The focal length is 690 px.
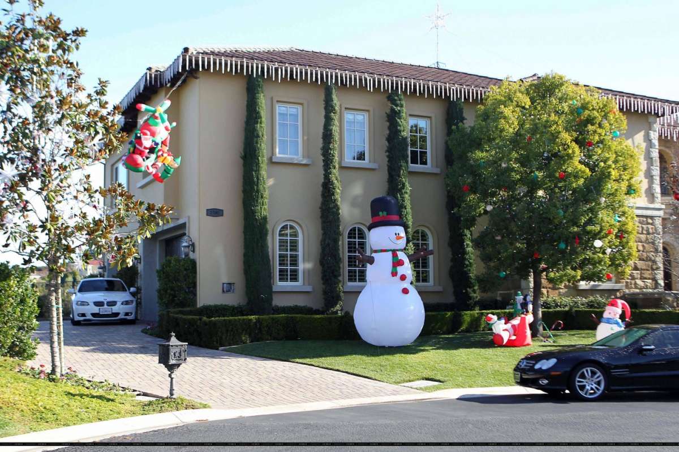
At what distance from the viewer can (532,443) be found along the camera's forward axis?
7309 mm

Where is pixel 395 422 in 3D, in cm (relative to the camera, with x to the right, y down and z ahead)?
(71, 249, 868)

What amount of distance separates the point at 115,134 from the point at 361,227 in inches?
421

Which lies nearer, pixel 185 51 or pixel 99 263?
pixel 185 51

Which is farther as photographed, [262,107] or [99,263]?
[99,263]

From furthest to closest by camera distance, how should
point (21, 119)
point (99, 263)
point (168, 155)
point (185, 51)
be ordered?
point (99, 263) → point (185, 51) → point (168, 155) → point (21, 119)

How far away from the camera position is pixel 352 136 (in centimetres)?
2136

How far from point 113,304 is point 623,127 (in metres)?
16.0

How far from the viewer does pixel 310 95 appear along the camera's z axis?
20672 mm

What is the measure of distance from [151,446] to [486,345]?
36.2 feet

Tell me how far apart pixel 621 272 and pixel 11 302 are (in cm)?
1481

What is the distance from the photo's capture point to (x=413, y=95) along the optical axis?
22031mm

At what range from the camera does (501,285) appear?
724 inches

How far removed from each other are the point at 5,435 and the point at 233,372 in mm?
5551

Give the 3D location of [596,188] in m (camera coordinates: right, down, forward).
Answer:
(6.51, -0.95, 17.34)

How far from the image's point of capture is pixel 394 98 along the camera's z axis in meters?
21.1

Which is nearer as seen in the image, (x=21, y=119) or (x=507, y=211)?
(x=21, y=119)

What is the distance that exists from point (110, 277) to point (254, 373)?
16.2 meters

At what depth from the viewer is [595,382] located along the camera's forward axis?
10797mm

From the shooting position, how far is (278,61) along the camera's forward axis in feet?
65.1

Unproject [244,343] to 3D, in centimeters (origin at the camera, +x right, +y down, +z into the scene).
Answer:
(-231, 285, 1669)

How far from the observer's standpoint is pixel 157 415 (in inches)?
366

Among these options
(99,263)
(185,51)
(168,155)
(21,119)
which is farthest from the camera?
(99,263)
